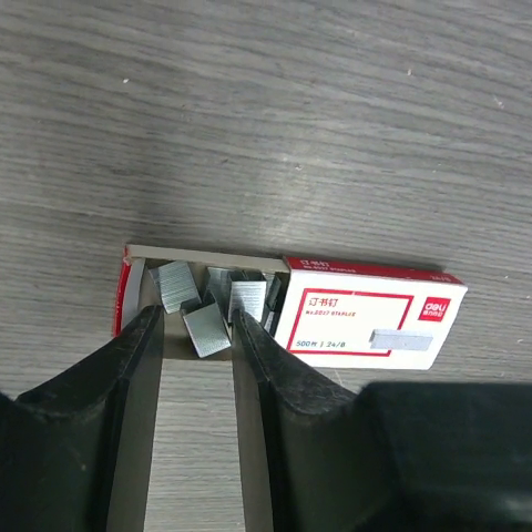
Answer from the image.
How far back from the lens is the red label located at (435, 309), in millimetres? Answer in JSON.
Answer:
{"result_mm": 157}
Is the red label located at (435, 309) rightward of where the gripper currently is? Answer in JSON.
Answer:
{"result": true}
